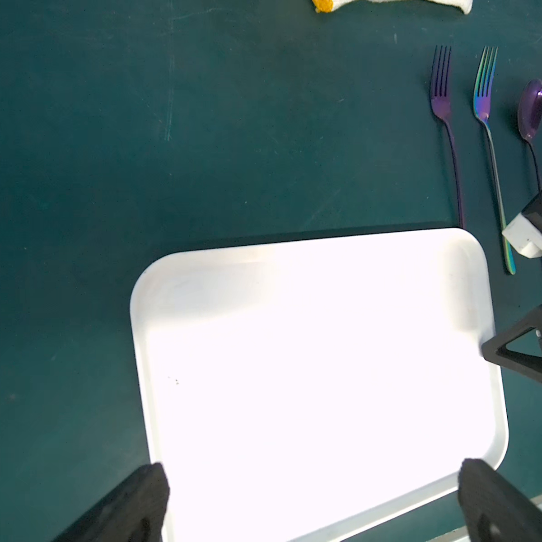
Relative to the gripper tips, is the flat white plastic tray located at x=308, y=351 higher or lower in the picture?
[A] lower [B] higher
[B] higher
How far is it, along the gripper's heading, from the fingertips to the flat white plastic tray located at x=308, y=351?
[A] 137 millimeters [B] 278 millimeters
[A] 137 millimeters
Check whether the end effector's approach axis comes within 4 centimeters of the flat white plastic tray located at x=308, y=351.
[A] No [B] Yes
[A] No
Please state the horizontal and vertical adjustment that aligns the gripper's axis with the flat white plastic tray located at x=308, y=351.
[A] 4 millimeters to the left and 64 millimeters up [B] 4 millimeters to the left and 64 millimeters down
[B] 4 millimeters to the left and 64 millimeters down
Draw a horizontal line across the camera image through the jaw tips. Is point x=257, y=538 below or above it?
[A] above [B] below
[B] below
